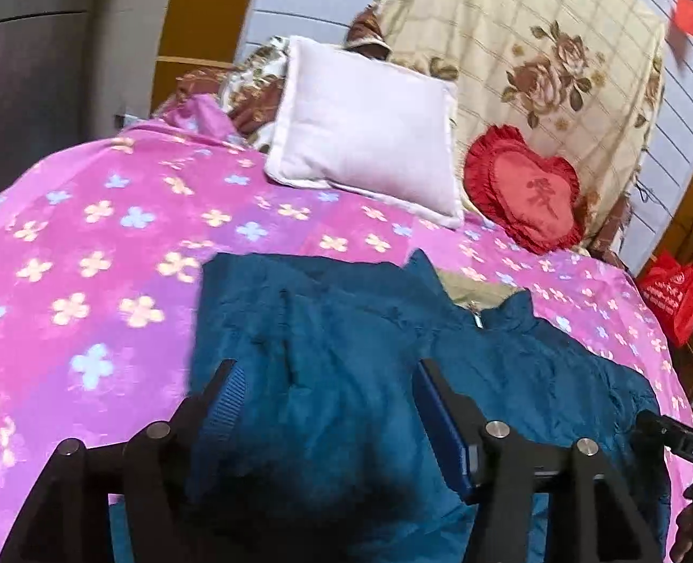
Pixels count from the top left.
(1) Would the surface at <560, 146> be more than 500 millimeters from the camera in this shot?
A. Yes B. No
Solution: A
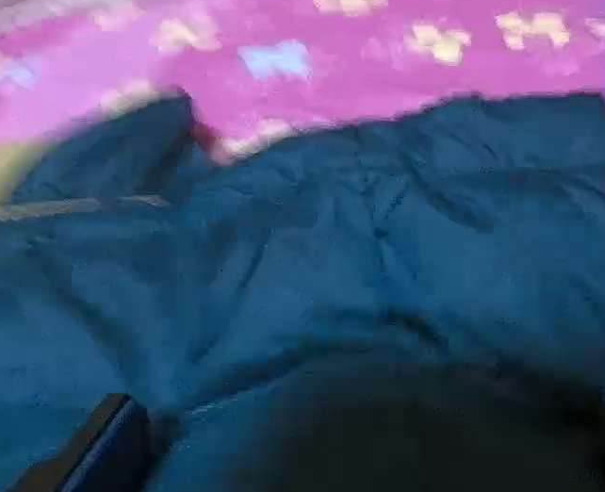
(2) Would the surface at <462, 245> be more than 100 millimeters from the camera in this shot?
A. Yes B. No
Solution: A
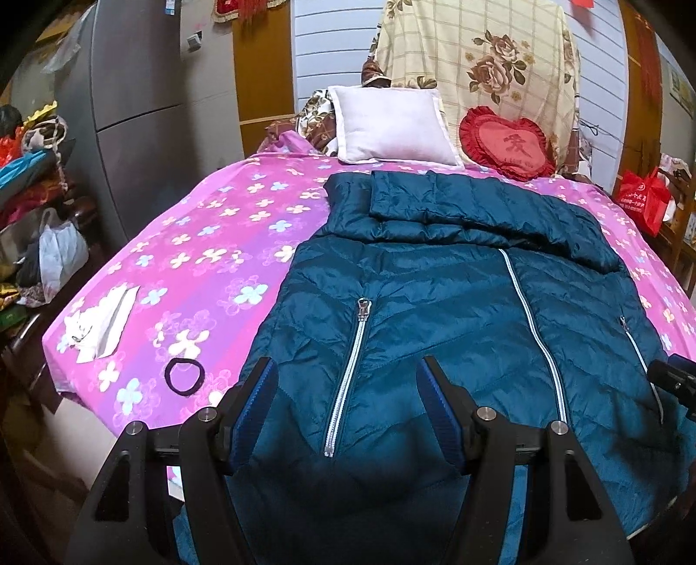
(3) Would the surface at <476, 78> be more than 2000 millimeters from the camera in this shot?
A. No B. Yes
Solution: A
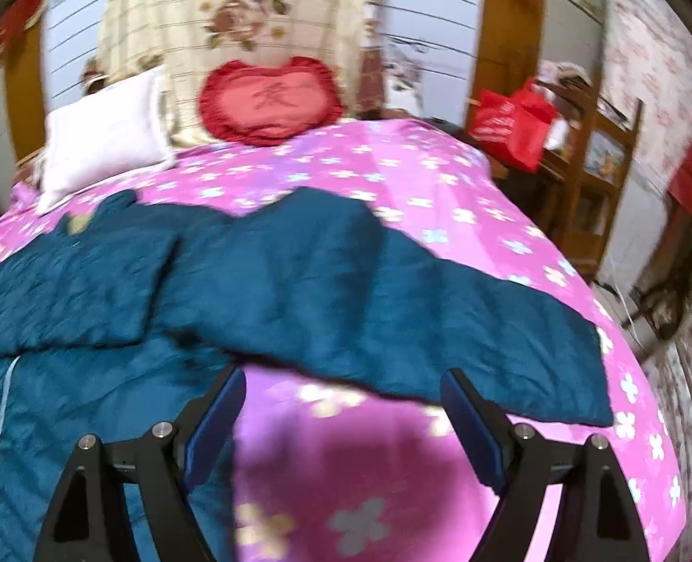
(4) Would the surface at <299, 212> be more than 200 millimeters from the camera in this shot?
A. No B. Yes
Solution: B
